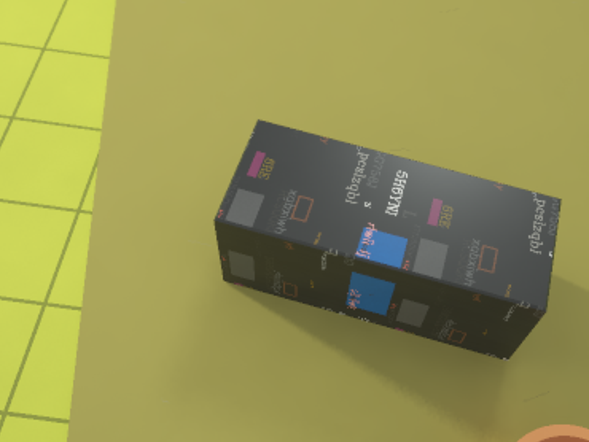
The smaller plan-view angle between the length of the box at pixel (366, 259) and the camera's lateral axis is 17°.
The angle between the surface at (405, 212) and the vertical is 90°.
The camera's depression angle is 59°.
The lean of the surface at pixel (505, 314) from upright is 0°.
